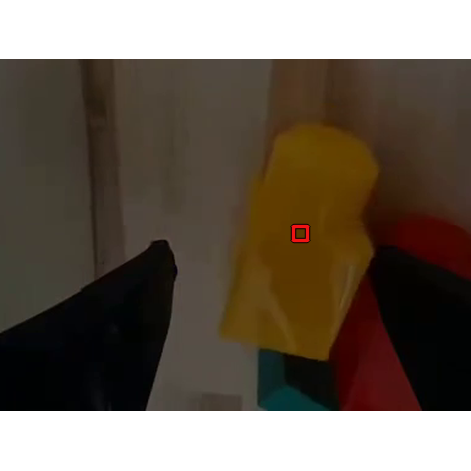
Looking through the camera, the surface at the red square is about 10 centimeters away.
